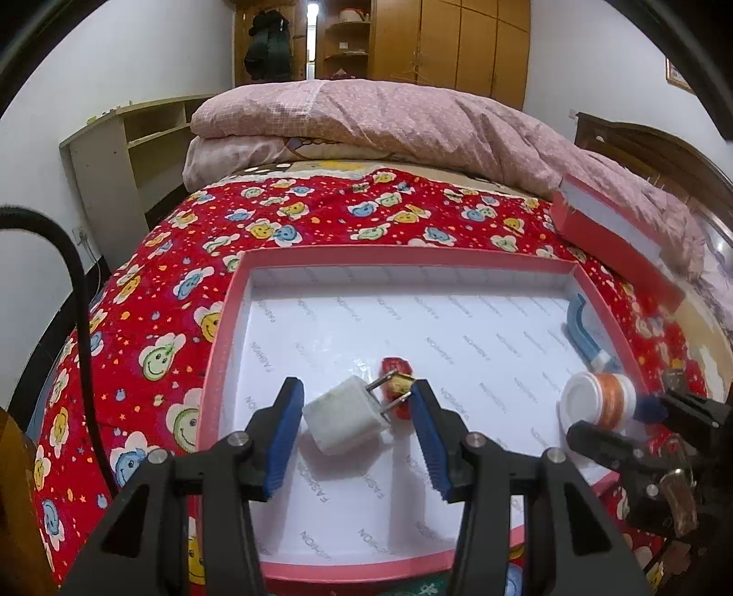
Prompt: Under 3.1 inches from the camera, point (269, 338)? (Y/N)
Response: N

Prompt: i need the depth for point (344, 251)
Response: The depth is 7.0 inches.

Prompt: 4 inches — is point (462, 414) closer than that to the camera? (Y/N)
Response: N

